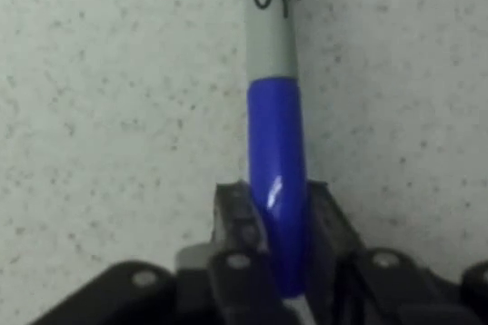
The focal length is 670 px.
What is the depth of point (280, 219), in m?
0.158
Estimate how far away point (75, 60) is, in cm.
19.6
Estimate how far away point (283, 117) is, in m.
0.166
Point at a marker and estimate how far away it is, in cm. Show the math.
Pixel: (272, 58)
Endpoints: (246, 59), (295, 56)
Size in pixels = sqrt((295 - 246)**2 + (59 - 56)**2) = 49 px
Real size ~ 1.2 cm
Distance = focal length * real size / size in pixels = 670 * 1.2 / 49 = 16.4 cm
